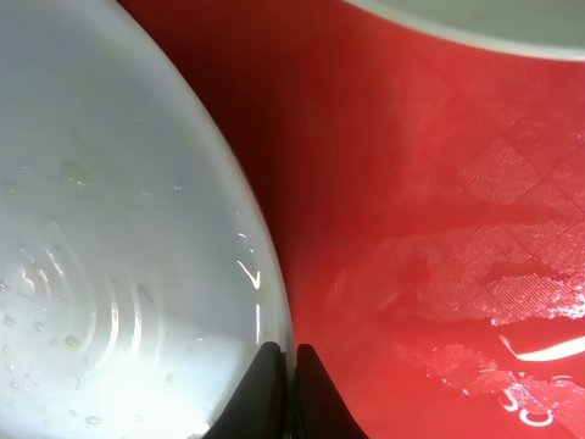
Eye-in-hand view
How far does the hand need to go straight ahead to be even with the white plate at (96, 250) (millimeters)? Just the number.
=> 17
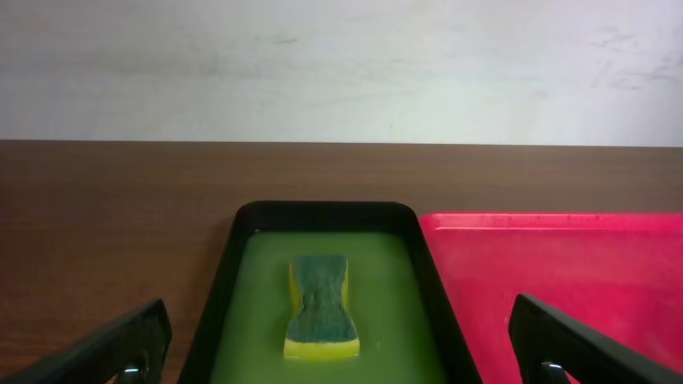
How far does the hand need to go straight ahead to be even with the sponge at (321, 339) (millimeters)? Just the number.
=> 109
